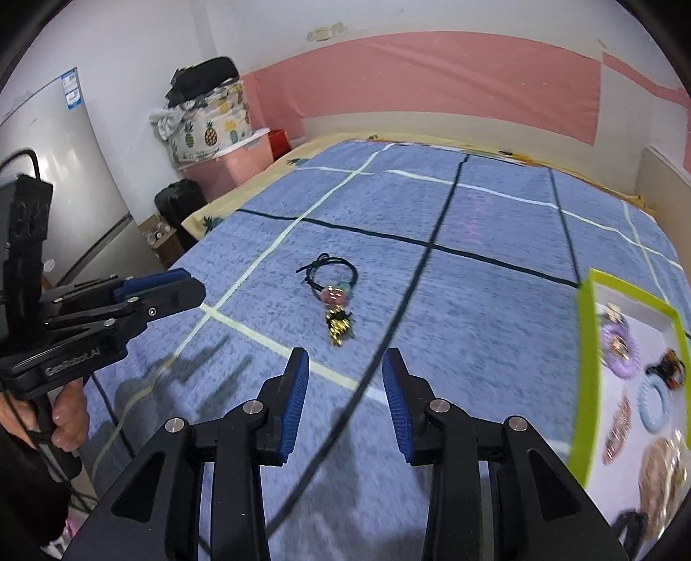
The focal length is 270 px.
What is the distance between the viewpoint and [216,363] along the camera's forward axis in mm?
190

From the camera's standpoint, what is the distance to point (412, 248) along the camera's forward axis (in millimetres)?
248

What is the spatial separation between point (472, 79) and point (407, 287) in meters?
1.28

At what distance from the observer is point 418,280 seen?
0.22 metres

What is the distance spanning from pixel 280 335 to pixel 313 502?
125 mm

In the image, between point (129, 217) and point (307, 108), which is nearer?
point (129, 217)

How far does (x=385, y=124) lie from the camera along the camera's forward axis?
4.135 ft

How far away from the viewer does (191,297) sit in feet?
0.47

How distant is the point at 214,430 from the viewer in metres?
0.07

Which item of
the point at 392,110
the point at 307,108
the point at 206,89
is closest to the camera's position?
the point at 206,89

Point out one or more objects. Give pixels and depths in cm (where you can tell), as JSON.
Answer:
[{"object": "small gold charm clip", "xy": [339, 328], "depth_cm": 18.5}, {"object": "lime-green tray", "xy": [584, 367]}, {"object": "pink bead", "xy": [334, 296], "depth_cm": 20.7}, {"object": "blue checked bed cover", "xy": [475, 302], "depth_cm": 19.3}]

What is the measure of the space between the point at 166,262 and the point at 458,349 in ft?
4.95

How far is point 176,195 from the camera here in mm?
1157

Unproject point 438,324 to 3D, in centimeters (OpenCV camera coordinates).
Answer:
(7.0, 2.5, 18.5)

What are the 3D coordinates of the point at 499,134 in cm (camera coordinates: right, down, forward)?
(75.6, -75.2, 96.4)

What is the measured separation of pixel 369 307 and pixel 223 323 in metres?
0.13

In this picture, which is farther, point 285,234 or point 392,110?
point 392,110

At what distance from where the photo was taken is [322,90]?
1262 millimetres
